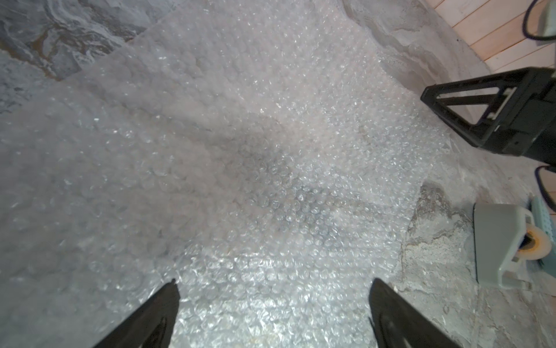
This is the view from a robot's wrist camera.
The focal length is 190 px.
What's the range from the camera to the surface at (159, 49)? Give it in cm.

14.7 centimetres

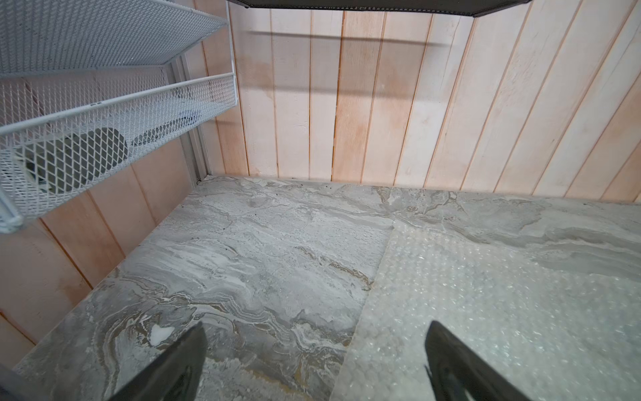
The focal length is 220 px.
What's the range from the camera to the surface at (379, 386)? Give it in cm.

17.8 centimetres

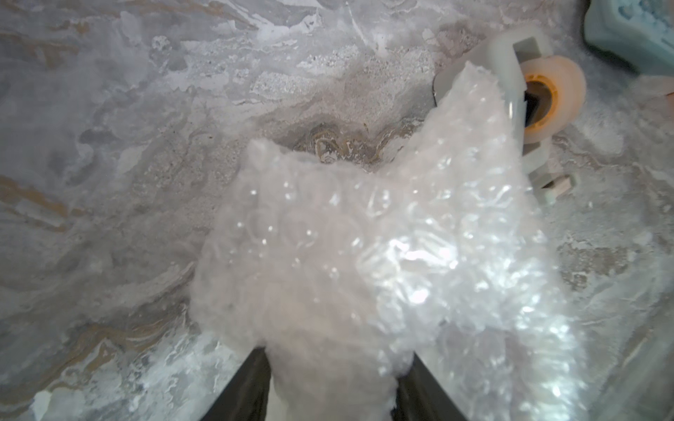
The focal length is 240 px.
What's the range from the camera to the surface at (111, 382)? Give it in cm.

11.8 centimetres

